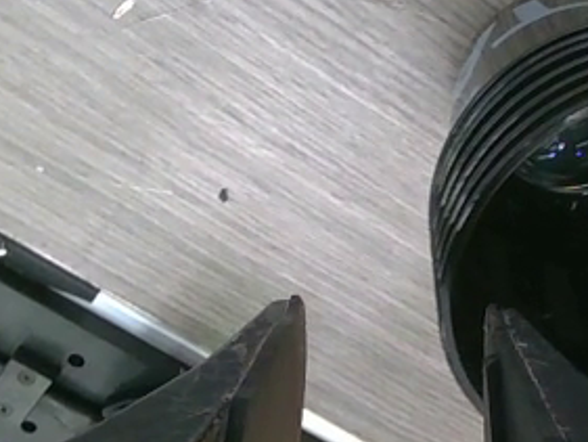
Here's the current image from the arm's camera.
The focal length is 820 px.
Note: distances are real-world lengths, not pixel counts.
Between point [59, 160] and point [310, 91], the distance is 0.09 m.
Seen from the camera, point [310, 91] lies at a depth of 0.27 m.
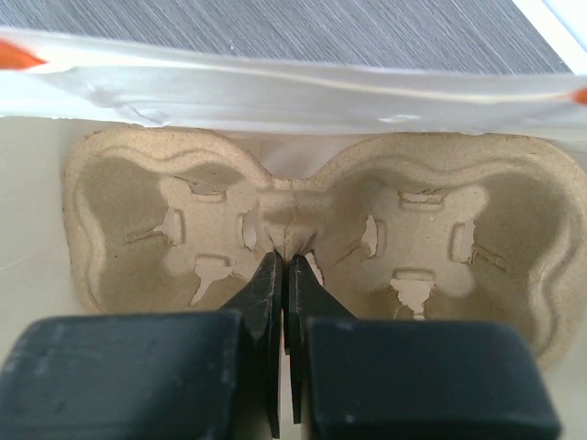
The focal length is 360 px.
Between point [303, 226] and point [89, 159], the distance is 0.09 m.
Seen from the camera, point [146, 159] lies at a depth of 0.14 m.
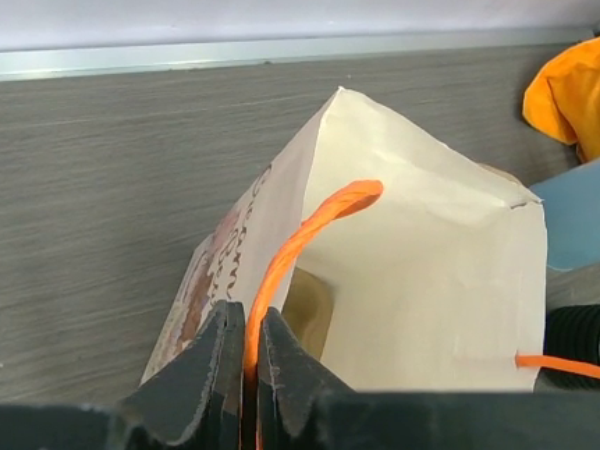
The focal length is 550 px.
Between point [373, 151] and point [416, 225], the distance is 0.06 m.
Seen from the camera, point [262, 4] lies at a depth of 0.53 m.
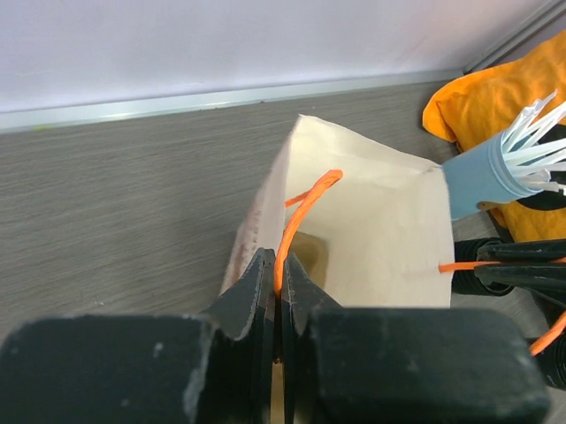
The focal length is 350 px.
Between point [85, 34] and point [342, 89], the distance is 0.42 m.
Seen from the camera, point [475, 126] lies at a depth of 0.65 m.
